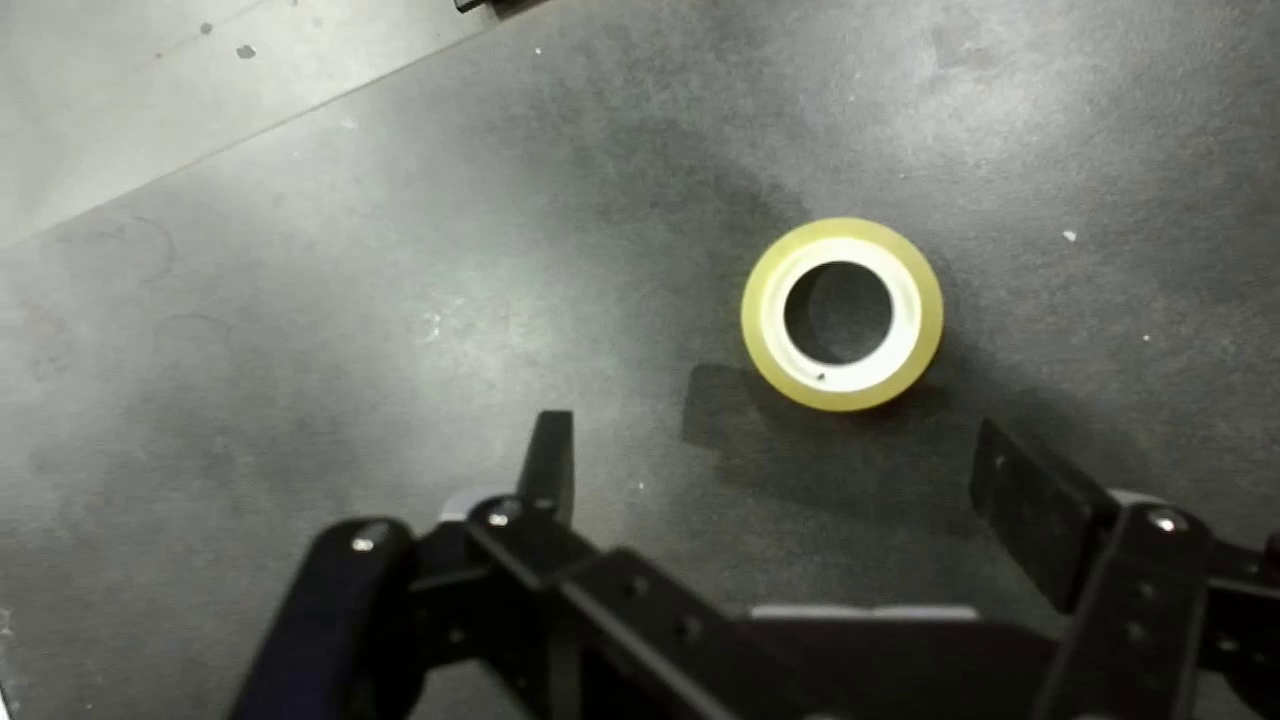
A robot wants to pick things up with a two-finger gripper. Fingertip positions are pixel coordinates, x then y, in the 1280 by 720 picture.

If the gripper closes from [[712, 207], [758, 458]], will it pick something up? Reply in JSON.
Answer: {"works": false, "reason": "slips"}

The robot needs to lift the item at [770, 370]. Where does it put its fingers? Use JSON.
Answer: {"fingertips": [[731, 394], [956, 227]]}

